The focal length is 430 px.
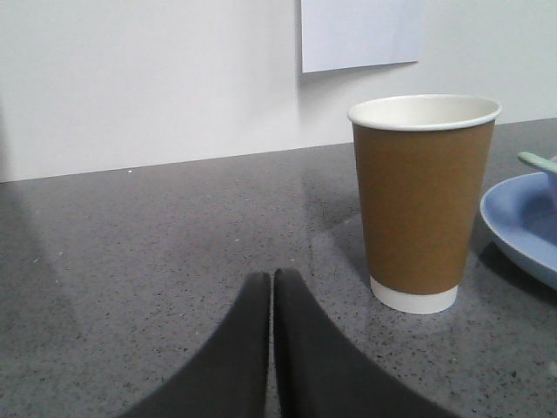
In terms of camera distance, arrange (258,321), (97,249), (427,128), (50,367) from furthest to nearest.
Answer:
(97,249)
(50,367)
(427,128)
(258,321)

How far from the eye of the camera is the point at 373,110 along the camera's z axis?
29.5 cm

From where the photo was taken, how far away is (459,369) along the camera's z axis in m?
0.244

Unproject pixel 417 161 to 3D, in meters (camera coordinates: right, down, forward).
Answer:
(0.080, -0.015, 0.237)

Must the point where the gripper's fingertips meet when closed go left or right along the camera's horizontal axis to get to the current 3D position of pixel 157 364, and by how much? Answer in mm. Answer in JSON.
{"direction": "left", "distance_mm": 69}

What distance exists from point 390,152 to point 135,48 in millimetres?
477

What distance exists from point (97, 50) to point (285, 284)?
1.932 ft

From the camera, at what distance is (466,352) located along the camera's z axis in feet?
0.840

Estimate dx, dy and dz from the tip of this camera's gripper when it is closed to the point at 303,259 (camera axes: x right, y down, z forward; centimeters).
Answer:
(2.7, 3.0, 24.5)

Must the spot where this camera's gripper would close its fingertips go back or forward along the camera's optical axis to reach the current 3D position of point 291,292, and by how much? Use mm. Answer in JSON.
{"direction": "back", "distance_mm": 20}

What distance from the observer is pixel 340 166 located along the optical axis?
593mm

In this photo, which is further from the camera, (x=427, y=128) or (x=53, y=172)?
(x=53, y=172)

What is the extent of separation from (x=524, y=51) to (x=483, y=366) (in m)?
0.592

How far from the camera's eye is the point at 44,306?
1.069 feet

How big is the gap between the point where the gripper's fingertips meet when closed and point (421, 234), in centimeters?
16.3

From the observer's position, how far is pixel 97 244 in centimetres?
41.6

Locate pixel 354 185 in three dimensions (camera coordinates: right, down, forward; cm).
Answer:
(10.2, -0.4, 52.4)

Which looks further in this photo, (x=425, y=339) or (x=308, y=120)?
(x=308, y=120)

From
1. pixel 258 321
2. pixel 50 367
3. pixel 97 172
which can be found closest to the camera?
pixel 258 321

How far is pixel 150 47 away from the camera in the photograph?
0.606m

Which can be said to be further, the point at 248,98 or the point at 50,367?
the point at 248,98

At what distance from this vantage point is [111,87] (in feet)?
2.025

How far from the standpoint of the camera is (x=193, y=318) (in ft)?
0.985

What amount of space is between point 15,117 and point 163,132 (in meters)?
0.203

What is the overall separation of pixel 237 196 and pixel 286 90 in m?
0.219

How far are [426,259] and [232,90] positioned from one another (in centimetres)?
45.0

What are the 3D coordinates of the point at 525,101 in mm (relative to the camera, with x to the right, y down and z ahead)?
(410, -142, 701)
